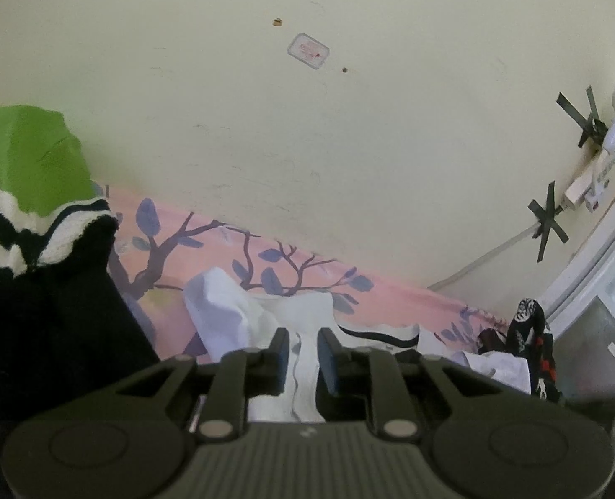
Distance of pixel (538, 257) from the lens? Answer in a sentence.
That's 523 mm.
Depth estimate for pixel (112, 202), please. Answer in a sentence.
Pixel (112, 202) sits about 266 mm away.
How far does pixel (87, 245) lie from the point of view of this shot? Tell me briefly.
About 159 mm from the camera.
Let me know how far beyond pixel (384, 426) pixel (166, 183) sits along the viewing direction. Tell me briefly.
Something like 234 mm.
Which is more close to camera, pixel (415, 460) or pixel (491, 172)? Tell me briefly.
pixel (415, 460)
